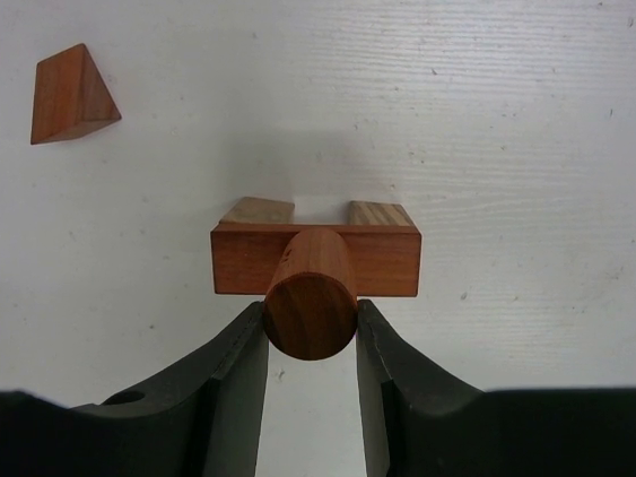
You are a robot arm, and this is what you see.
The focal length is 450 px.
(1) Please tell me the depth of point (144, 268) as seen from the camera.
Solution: 27.4 centimetres
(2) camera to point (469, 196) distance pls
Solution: 25.6 centimetres
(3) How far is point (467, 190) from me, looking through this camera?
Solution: 25.5 centimetres
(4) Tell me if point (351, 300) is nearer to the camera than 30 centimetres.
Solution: Yes
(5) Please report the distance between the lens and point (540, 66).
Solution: 23.6 centimetres
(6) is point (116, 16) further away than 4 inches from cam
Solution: Yes
